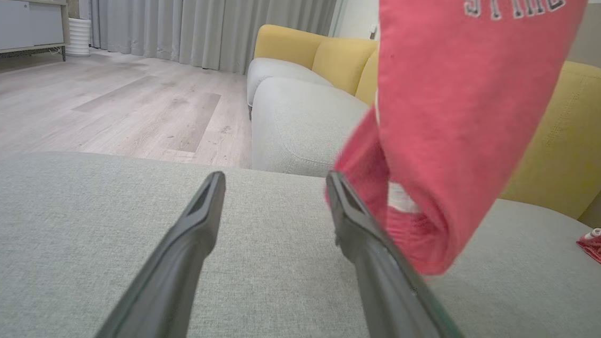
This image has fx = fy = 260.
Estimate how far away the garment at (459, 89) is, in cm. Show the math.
Actual span: about 9.8 cm
Edges: (378, 54), (537, 124)
Span in pixels = sqrt((537 - 378)^2 + (124 - 54)^2) = 174 px
Distance = focal length * actual span / span in pixels = 260 * 9.8 / 174 = 14.6 cm
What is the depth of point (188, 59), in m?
3.396
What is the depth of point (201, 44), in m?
3.331
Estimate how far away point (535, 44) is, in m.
0.140
